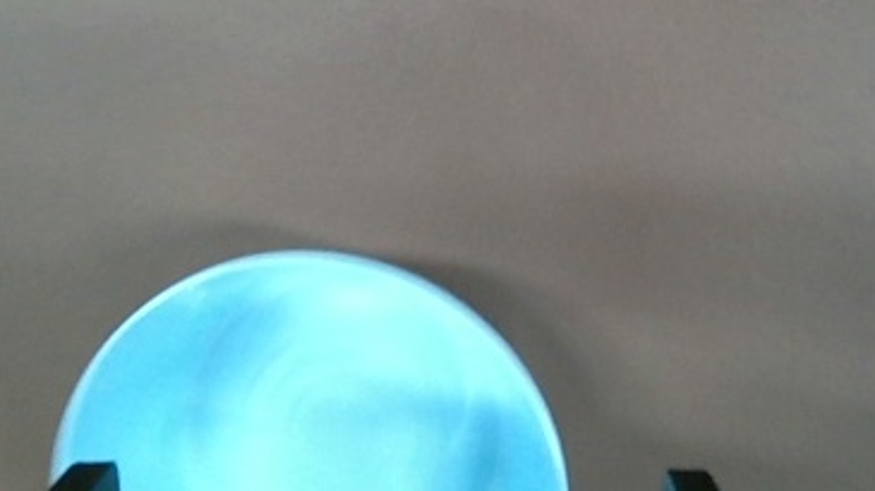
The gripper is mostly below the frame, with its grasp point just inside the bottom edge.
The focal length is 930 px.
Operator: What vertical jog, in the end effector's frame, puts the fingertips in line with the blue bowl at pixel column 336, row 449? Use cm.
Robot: down 3.1 centimeters
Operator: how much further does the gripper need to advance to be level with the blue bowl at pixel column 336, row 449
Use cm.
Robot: approximately 8.6 centimeters
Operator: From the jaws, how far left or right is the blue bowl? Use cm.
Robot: left 2.2 centimeters
